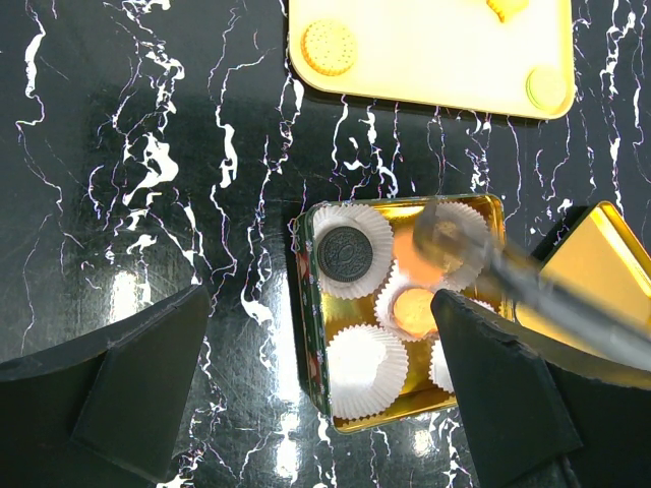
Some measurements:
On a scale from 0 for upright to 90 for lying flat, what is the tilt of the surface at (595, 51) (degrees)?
90
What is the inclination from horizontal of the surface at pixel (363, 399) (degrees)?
38
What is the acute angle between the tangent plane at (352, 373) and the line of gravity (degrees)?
66
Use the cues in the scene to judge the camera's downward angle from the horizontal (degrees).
73
